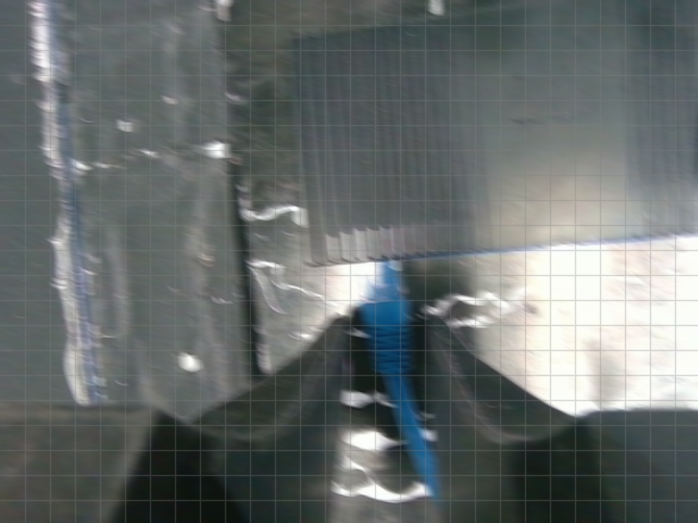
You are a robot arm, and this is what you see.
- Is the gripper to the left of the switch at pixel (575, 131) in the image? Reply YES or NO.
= YES
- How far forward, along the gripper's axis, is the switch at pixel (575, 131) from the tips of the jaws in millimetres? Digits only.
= 23
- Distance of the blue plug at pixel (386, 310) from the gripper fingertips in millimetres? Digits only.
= 10
